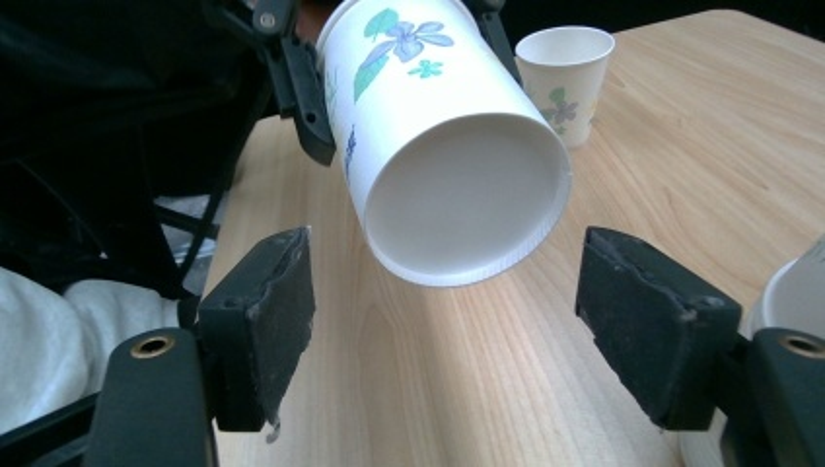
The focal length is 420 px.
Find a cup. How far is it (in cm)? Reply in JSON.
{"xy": [454, 158], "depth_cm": 10.1}
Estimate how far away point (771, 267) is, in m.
0.246
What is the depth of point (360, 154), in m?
0.105
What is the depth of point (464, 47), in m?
0.110
